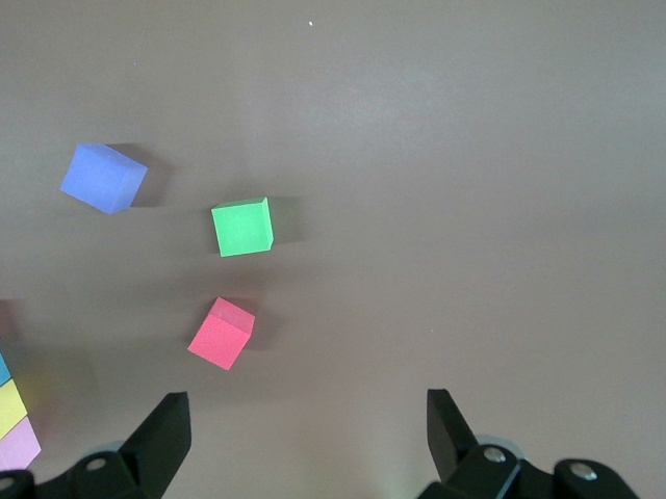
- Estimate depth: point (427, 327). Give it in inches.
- 23.8in.
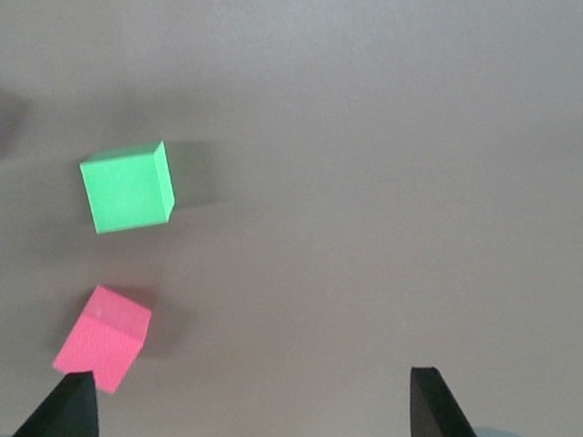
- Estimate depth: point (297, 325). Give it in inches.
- 22.1in.
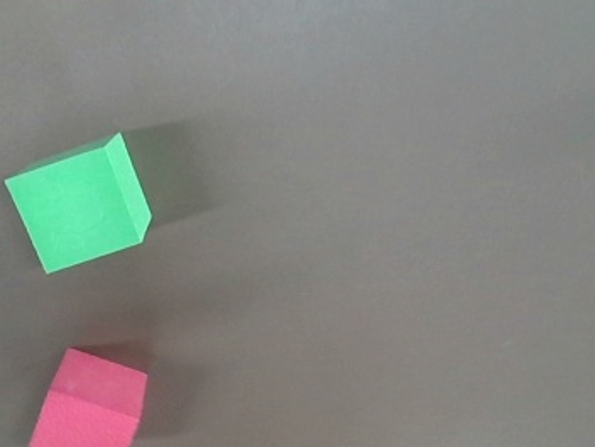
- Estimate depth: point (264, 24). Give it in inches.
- 16.2in.
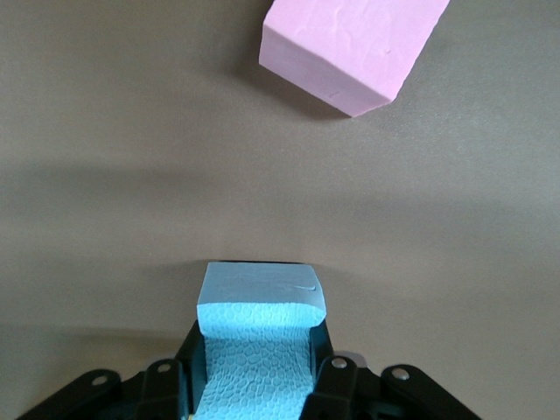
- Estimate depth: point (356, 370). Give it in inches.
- 4.4in.
